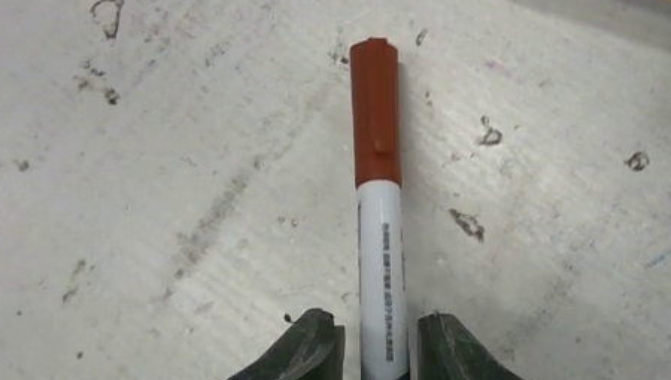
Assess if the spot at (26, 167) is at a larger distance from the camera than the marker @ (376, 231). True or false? True
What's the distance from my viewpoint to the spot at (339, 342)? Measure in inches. 5.4 inches.
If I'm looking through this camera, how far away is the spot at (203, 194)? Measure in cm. Around 18.5 centimetres.
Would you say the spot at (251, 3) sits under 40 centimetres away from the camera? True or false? True
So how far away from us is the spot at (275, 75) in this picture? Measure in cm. It's 18.4 centimetres away.
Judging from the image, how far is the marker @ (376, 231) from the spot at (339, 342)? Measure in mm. I'd say 25 millimetres.
